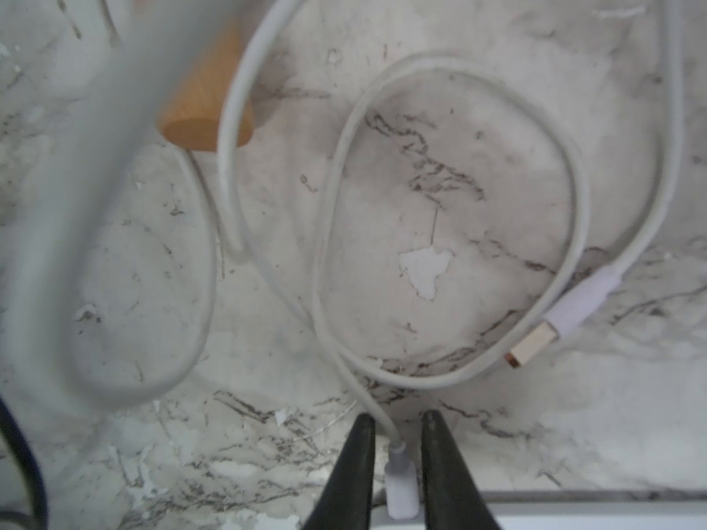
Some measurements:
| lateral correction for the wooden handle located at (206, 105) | left |
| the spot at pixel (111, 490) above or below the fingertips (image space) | below |
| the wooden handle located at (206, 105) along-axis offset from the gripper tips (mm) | 14 |
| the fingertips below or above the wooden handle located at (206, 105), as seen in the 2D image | below |
